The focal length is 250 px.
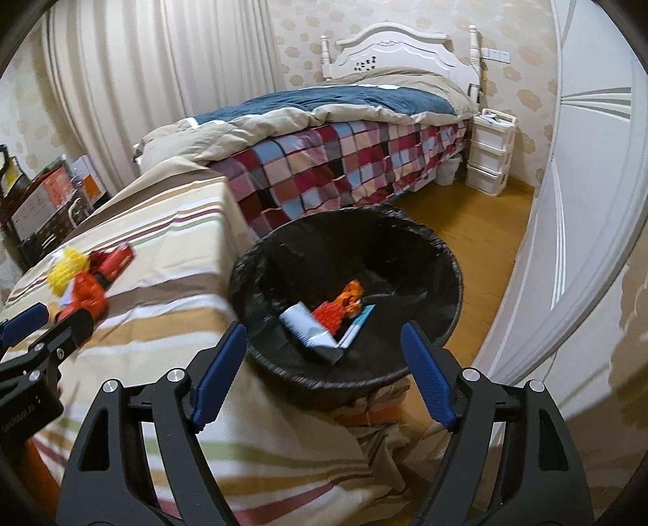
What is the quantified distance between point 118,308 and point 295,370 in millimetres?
182

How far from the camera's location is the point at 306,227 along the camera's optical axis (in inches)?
14.65

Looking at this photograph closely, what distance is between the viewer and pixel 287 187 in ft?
2.050

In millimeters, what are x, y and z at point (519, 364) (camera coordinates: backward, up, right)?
(-205, -120, 225)

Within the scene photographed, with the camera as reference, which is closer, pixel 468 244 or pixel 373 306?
pixel 373 306

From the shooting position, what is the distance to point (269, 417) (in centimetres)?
17.0

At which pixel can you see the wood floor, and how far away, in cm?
[466,210], 130.5 cm

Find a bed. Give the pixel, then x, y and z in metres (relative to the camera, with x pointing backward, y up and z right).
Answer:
(324, 162), at (-0.677, 0.284, -0.001)

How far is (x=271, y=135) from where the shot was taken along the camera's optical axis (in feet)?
1.843

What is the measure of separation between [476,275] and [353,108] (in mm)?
834

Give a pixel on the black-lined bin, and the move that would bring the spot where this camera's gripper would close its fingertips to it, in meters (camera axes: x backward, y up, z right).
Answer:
(446, 251), offset (-0.151, 0.049, 0.147)

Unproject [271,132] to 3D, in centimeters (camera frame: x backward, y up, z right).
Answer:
(-54.8, 31.6, -13.0)

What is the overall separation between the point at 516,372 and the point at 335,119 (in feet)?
2.379

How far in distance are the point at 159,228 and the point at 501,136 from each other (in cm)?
174.0

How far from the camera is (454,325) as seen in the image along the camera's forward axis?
0.672ft

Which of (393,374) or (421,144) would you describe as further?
(421,144)

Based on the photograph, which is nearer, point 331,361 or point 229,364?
point 229,364

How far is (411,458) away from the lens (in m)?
0.422

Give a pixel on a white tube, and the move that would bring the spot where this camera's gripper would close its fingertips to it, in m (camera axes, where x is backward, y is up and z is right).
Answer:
[308,328], offset (-0.170, -0.046, -0.021)

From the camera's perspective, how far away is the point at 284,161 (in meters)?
0.588

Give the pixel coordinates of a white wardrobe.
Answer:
[587, 202]

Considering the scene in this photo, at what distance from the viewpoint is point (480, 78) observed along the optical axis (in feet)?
3.831
